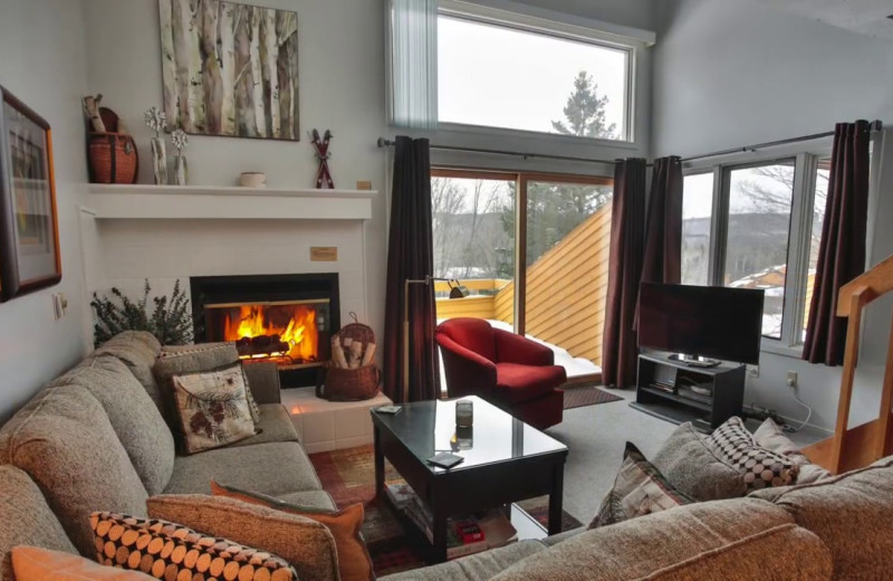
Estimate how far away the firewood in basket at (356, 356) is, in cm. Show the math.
Edges: (357, 340), (353, 369)
True size ≈ 19.0 cm
Apparent size = √((357 − 353)² + (369 − 340)²) = 29 px
Focal length ≈ 520 px
Depth = focal length × true size / apparent size = 520 × 19.0 / 29 = 340.7 cm
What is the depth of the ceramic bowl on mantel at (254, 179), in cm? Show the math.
Edges: (239, 178), (266, 180)
True size ≈ 17.9 cm
Apparent size = √((266 − 239)² + (180 − 178)²) = 27 px
Depth = focal length × true size / apparent size = 520 × 17.9 / 27 = 344.7 cm
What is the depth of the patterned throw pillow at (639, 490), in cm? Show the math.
Edges: (588, 527), (690, 499)
True size ≈ 25.1 cm
Apparent size = √((690 − 588)² + (527 − 499)²) = 106 px
Depth = focal length × true size / apparent size = 520 × 25.1 / 106 = 123.1 cm
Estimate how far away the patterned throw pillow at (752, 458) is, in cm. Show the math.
Edges: (717, 427), (793, 484)
True size ≈ 22.0 cm
Apparent size = √((793 − 717)² + (484 − 427)²) = 95 px
Depth = focal length × true size / apparent size = 520 × 22.0 / 95 = 120.4 cm
